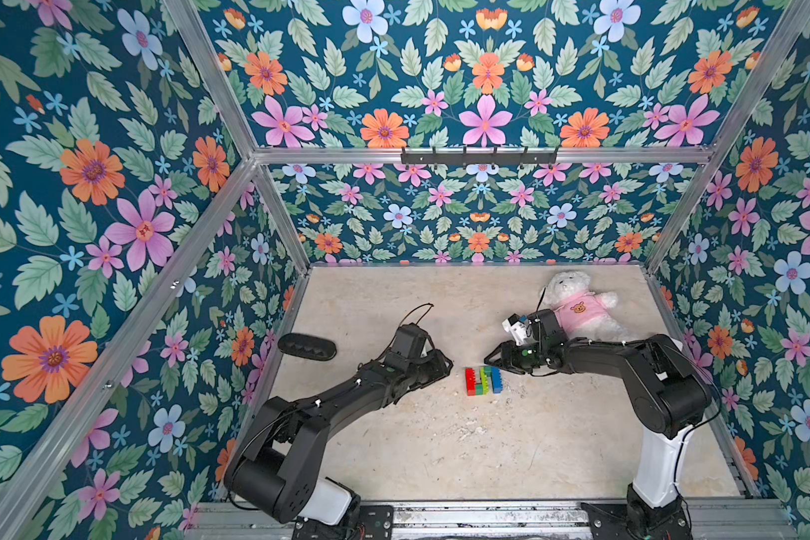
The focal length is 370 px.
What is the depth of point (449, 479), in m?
0.812
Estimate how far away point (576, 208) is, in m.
1.100
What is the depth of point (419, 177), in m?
1.019
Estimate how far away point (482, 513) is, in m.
0.772
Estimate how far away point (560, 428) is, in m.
0.885
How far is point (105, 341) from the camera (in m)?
0.583
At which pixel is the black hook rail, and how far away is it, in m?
(494, 158), 0.936 m
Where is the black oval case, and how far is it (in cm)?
(298, 345), 98.8 cm
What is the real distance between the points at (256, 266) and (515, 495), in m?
0.886
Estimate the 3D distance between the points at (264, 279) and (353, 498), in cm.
68.9
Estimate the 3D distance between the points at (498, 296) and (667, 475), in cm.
66.0
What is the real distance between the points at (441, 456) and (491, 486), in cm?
12.9
